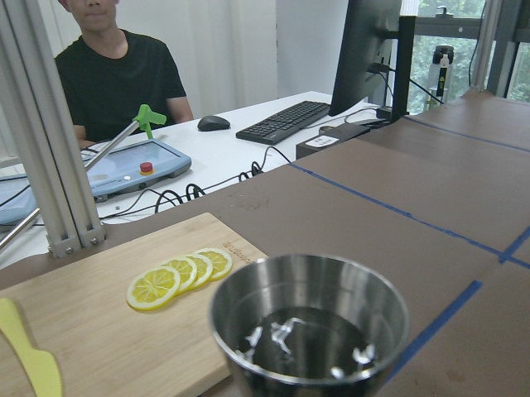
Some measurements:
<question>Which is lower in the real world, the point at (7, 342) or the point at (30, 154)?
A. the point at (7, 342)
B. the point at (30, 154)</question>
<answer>A. the point at (7, 342)</answer>
